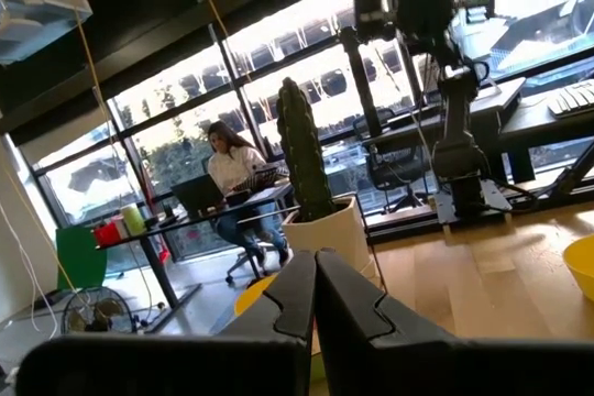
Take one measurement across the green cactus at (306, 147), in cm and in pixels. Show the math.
Real size ≈ 6.1 cm
Opposite edges: (284, 153), (319, 144)
Size in pixels = √((319 - 284)² + (153 - 144)²) = 36 px
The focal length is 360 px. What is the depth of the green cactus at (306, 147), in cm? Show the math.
Distance = focal length · real size / size in pixels = 360 · 6.1 / 36 = 61.0 cm
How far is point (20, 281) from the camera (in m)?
3.88
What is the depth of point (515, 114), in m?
1.15
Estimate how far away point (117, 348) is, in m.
0.04
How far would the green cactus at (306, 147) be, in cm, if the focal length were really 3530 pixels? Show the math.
Distance = focal length · real size / size in pixels = 3530 · 6.1 / 36 = 598.1 cm
